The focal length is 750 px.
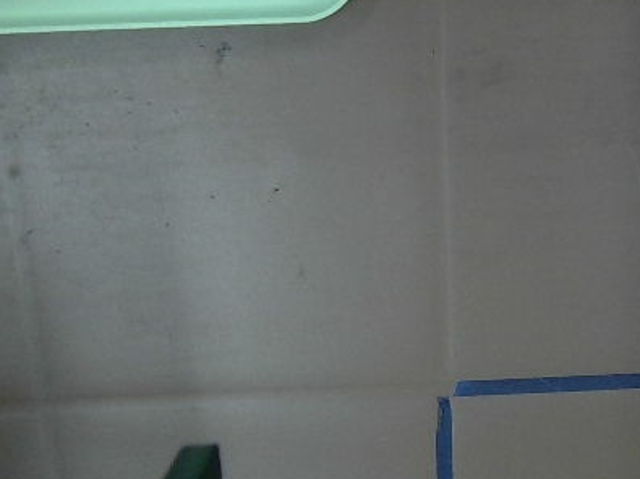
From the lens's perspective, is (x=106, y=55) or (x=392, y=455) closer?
(x=106, y=55)

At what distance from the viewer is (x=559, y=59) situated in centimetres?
39.8

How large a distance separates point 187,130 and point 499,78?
6.94 inches

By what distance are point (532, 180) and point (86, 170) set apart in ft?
0.827

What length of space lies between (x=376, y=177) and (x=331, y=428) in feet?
0.524

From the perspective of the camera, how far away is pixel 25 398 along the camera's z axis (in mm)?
479

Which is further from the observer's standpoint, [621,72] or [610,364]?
[610,364]

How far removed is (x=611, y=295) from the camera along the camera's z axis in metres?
0.434

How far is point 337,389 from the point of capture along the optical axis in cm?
46.3

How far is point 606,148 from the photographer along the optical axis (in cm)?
41.0

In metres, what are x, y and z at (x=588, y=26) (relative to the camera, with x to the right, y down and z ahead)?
(0.146, -0.116, 0.392)

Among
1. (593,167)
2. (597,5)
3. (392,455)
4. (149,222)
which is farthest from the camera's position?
(392,455)

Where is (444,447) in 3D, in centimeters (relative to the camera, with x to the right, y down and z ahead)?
(7.7, 12.9, 47.0)

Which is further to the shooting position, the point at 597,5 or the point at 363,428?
the point at 363,428

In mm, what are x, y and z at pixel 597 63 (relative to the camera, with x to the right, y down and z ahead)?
(152, -97, 398)

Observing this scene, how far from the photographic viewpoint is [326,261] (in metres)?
0.441

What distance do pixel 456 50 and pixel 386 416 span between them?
0.224 metres

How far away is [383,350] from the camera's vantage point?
0.454 m

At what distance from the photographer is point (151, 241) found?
445mm

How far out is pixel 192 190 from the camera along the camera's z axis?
1.427 ft

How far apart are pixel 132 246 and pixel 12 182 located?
7.5 centimetres

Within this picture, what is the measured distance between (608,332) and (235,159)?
0.794ft

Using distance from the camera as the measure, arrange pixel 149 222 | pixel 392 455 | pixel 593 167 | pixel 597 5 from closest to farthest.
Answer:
pixel 597 5 → pixel 593 167 → pixel 149 222 → pixel 392 455
